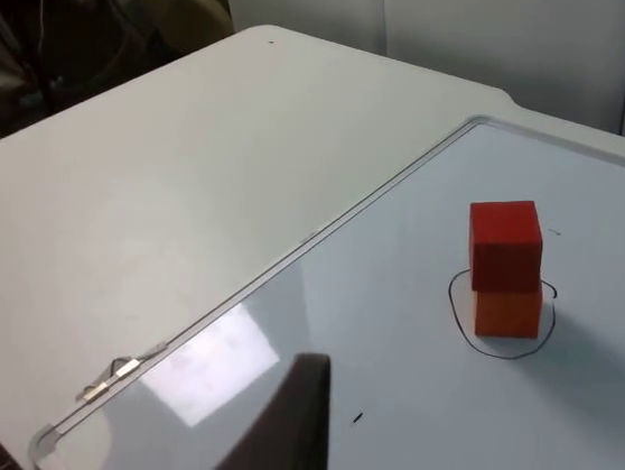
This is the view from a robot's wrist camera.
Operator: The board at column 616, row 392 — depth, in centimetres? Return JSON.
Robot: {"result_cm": 49.7}
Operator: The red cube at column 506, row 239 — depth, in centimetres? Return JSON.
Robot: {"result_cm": 48.8}
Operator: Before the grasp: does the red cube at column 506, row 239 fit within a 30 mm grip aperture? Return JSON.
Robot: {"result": false}
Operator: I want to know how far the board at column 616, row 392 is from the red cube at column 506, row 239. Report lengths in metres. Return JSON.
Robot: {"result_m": 0.137}
